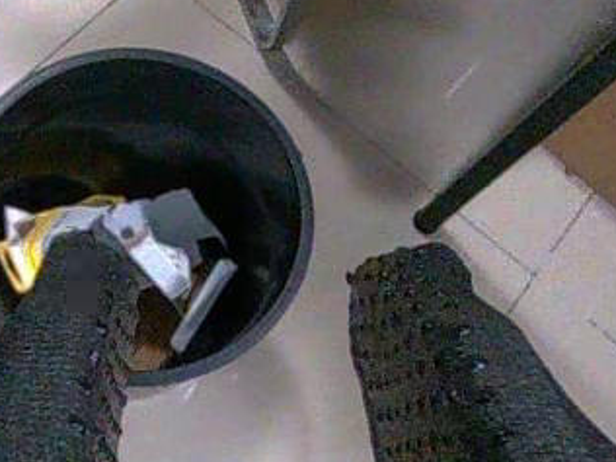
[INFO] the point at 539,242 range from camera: 857 millimetres.
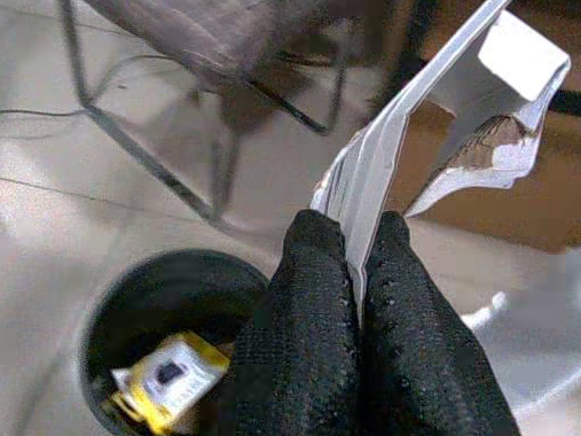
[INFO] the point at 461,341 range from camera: 62 millimetres.
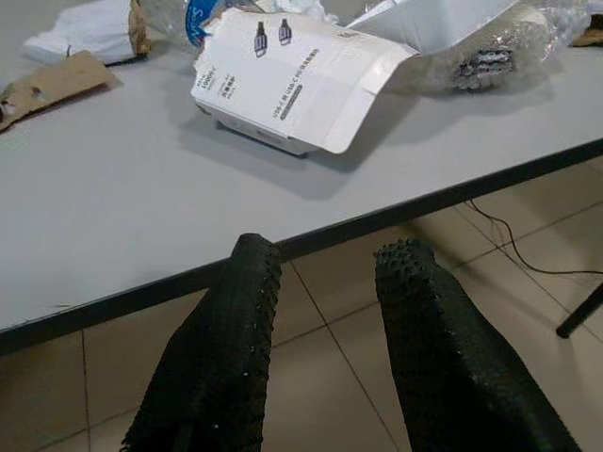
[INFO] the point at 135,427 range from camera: 57 millimetres.
